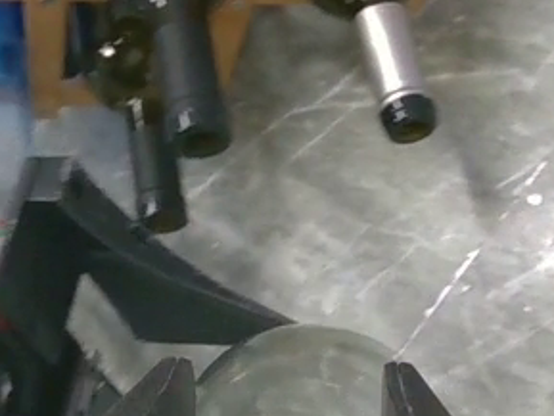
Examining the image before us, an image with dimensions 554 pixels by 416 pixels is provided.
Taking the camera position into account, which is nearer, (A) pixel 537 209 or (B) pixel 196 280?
(B) pixel 196 280

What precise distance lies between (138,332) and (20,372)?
0.070 m

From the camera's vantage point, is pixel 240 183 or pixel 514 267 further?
pixel 240 183

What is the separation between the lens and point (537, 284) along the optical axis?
43.7 centimetres

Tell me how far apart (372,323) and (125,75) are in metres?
0.205

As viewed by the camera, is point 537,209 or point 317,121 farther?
point 317,121

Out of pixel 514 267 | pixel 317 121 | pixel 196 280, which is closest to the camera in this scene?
pixel 196 280

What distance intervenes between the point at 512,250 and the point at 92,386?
9.44 inches

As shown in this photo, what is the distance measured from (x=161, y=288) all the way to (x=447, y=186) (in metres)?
0.217

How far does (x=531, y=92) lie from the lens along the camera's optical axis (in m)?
0.472

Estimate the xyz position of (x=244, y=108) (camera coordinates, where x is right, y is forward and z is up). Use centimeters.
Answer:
(-2.1, 57.4, 6.7)

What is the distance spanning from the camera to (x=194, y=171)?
1.905ft

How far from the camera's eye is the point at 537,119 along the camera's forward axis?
46.6cm

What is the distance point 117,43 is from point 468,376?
27.8cm

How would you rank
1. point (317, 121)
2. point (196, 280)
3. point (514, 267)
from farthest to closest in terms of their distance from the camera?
point (317, 121) → point (514, 267) → point (196, 280)

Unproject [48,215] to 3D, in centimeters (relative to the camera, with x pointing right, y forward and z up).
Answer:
(-8.0, 29.7, -0.3)

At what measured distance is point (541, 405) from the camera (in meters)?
0.417

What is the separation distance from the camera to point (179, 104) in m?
0.378

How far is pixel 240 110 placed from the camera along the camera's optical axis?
0.576 meters

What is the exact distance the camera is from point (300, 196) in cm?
53.1

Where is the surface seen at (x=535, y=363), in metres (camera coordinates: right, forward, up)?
(0.136, 0.425, -0.082)

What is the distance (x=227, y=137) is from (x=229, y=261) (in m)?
0.175

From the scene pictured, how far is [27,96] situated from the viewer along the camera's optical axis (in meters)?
0.474
